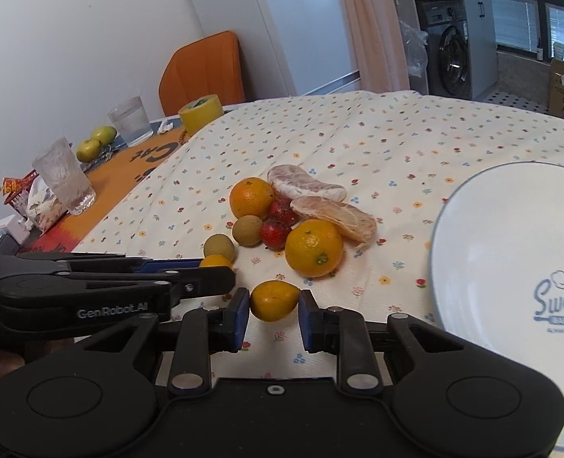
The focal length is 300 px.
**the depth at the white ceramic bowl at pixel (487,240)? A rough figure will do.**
0.17m

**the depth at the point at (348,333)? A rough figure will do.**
0.08m

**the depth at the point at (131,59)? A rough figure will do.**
0.99m

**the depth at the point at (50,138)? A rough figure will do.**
0.90m

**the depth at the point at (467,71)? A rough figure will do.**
1.44m

